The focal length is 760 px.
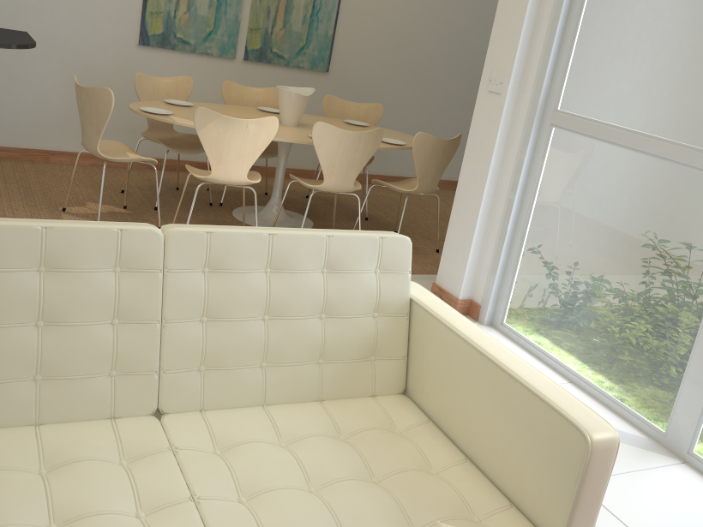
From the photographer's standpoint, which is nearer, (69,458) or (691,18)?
(69,458)

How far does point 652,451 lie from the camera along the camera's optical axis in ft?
10.9

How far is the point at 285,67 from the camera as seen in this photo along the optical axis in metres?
6.73

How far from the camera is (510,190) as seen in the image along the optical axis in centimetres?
418

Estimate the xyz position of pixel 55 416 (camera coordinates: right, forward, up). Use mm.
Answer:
(-739, 1904, -382)

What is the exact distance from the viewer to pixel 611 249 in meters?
3.64

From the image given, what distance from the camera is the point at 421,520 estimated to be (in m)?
1.84

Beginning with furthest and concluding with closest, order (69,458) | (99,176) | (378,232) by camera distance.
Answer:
(99,176) → (378,232) → (69,458)

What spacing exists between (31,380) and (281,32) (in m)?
5.24

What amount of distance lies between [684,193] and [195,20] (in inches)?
172

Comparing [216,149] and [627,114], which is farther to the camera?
[216,149]

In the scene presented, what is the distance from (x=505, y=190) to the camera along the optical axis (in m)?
4.21

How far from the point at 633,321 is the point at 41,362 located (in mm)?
2643

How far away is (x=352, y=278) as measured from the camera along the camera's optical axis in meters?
2.28

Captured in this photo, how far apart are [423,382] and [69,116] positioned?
4751mm

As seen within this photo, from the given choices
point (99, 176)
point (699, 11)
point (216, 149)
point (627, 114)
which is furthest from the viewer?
point (99, 176)

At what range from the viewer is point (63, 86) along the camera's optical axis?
235 inches

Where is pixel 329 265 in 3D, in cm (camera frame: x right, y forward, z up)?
(-6, 225, 0)

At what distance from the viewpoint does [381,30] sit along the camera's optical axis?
702cm

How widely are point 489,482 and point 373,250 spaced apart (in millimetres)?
740

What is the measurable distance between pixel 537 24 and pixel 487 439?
2.67 meters

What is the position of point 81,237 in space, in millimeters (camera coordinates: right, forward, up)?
(-679, 1899, 65)

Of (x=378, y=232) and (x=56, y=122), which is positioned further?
(x=56, y=122)
